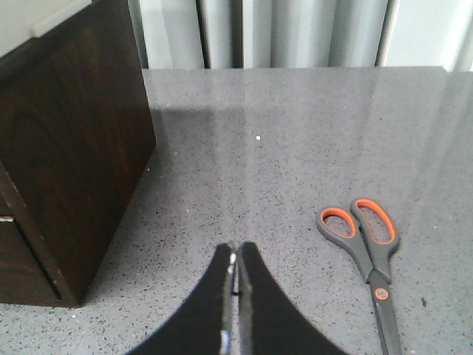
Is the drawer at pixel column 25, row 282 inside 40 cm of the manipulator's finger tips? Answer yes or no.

yes

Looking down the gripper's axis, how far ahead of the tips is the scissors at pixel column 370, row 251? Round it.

roughly 8 in

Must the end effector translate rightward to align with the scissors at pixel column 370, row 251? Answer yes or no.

yes

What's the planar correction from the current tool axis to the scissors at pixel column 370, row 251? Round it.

5 in to the right and 5 in down

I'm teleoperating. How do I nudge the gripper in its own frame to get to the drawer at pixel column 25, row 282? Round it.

7 in to the left, 5 in down and 6 in forward

